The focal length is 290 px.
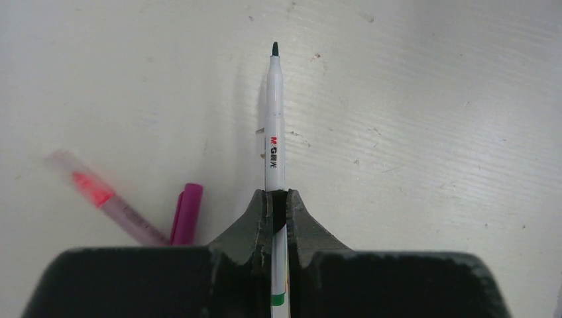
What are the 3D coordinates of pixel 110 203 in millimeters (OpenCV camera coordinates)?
(-105, 25, 171)

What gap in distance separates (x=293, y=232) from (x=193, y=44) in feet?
0.455

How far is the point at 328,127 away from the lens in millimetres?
186

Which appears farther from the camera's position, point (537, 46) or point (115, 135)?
point (537, 46)

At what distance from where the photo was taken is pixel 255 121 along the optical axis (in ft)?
0.595

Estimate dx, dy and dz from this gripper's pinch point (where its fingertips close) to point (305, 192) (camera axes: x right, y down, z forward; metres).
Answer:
(0.015, 0.002, 0.037)

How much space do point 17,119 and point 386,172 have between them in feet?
0.748

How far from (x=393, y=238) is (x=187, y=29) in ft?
0.620

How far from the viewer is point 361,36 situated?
0.187 metres

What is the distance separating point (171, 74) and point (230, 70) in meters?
0.036

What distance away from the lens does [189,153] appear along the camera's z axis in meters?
0.178

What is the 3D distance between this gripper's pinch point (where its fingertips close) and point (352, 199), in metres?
0.062

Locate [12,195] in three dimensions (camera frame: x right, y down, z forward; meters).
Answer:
(-0.161, 0.020, 0.167)

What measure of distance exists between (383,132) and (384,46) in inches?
2.22

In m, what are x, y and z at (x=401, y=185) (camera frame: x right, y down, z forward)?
(0.079, 0.016, 0.193)

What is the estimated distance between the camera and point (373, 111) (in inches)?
7.45

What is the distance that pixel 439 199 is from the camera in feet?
0.643

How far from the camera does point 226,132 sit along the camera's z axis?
18.0cm

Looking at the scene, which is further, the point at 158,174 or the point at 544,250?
the point at 544,250

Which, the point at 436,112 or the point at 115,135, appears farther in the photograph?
the point at 436,112

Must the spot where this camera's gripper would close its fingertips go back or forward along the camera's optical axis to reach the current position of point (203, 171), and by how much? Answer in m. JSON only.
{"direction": "forward", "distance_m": 0.030}

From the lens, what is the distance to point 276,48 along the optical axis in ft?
0.544

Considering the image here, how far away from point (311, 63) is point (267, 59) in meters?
0.028

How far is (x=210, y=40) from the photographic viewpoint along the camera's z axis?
17.7 centimetres

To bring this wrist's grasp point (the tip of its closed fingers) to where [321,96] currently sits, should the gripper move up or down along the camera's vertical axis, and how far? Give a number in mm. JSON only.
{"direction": "up", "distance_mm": 60}
